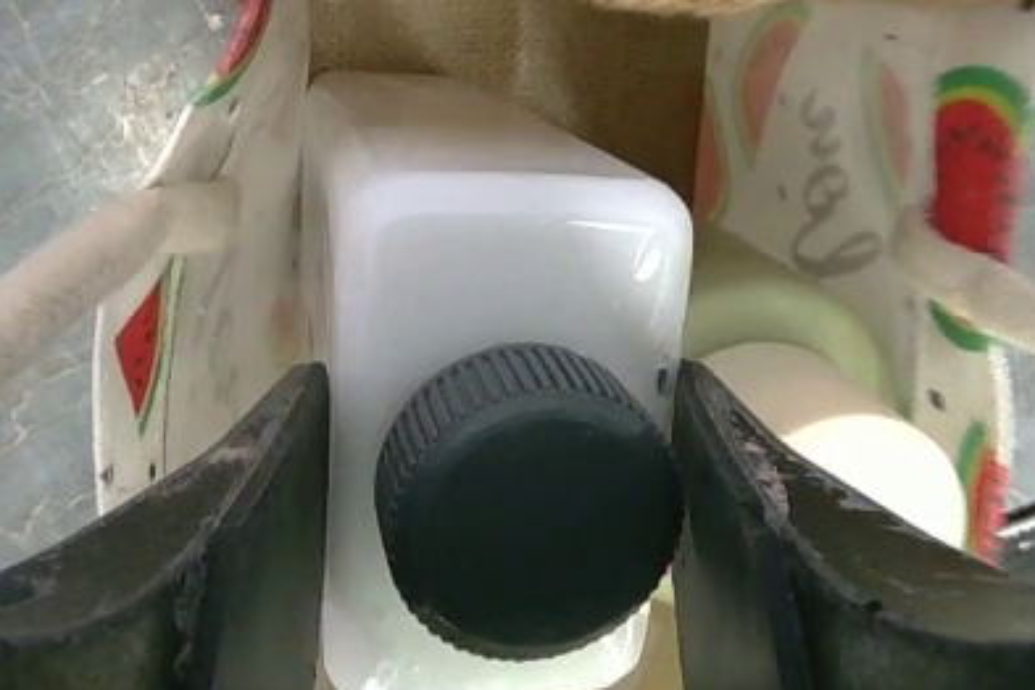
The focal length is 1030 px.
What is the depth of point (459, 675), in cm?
13.6
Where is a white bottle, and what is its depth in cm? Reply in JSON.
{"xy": [506, 483], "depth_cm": 11.2}
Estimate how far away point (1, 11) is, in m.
0.271
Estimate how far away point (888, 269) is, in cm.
19.9
